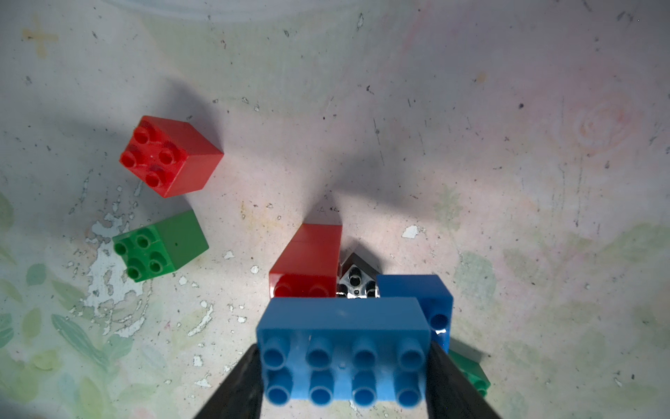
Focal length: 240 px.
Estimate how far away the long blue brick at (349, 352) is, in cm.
7.6
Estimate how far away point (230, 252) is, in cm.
19.7
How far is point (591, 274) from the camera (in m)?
0.18
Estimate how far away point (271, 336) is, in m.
0.08
